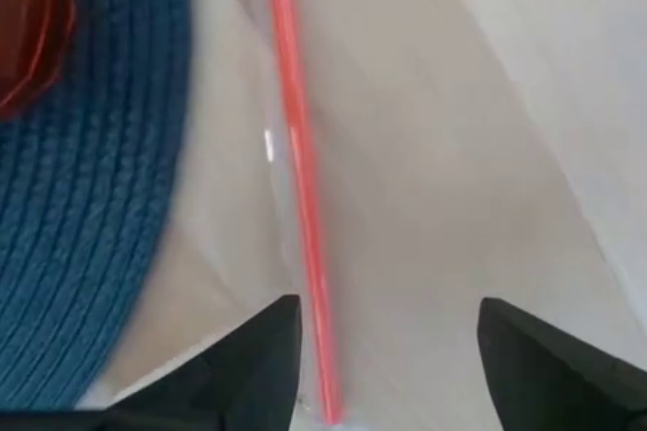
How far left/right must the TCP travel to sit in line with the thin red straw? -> Left 2.8 centimetres.
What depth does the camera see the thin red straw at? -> 12.2 centimetres.
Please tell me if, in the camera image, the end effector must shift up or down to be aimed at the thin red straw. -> Up.
